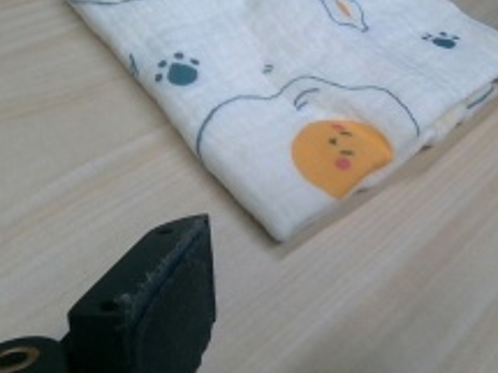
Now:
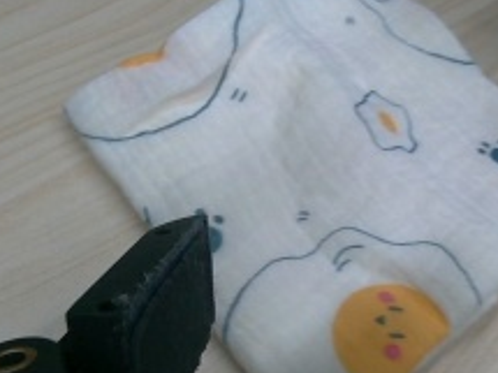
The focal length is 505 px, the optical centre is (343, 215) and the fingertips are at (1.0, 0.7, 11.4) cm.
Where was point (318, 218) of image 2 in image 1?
[281, 70]
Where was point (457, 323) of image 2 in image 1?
[399, 148]
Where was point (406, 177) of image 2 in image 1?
[357, 43]
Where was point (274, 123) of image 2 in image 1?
[244, 2]
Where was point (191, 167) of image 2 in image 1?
[171, 25]
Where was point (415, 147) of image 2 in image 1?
[367, 29]
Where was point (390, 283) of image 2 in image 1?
[342, 119]
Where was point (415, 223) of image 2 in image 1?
[364, 73]
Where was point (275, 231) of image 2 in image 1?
[244, 76]
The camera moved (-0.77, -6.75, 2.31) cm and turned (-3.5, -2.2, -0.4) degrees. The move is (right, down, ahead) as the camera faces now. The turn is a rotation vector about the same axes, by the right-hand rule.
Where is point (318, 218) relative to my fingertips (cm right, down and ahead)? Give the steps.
Match in image 1: (281, 70)
Lens distortion: small
Without the rotation = (281, 70) rotated by (3.5, 2.2, 0.4) degrees = (301, 36)
Shift in y = 36 - 218 = -182 px
Pixels from centre = 36 - 215 = -179 px
Depth = (focal length * move down - pixels from centre * move ahead) / shift = (505 * (-6.75) - (-179) * 2.31) / (-182) = (-3408.75 - (-413.49)) / (-182) = -2995.26 / (-182) = 16.5 cm
Right of the camera = (x - centre x) * depth / focal length = (318 - 343) * 16.5 / 505 = -0.8 cm
Down from the camera = (y - centre y) * depth / focal length = (218 - 215) * 16.5 / 505 = 0.1 cm
From the fingertips = (right, down, depth) - fingertips = (-0.8, 0.1, 16.5) - (1.0, 0.7, 11.4) = (-1.8, -0.6, 5.1) cm
Between the fingers? no
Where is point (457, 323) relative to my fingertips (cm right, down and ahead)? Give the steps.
Match in image 1: (399, 148)
Lens distortion: small
Without the rotation = (399, 148) rotated by (3.5, 2.2, 0.4) degrees = (420, 116)
Shift in y = 116 - 323 = -207 px
Pixels from centre = 116 - 215 = -99 px
Depth = (focal length * move down - pixels from centre * move ahead) / shift = (505 * (-6.75) - (-99) * 2.31) / (-207) = (-3408.75 - (-228.69)) / (-207) = -3180.06 / (-207) = 15.4 cm
Right of the camera = (x - centre x) * depth / focal length = (457 - 343) * 15.4 / 505 = 3.5 cm
Down from the camera = (y - centre y) * depth / focal length = (323 - 215) * 15.4 / 505 = 3.3 cm
From the fingertips = (right, down, depth) - fingertips = (3.5, 3.3, 15.4) - (1.0, 0.7, 11.4) = (2.5, 2.6, 4.0) cm
Between the fingers? no
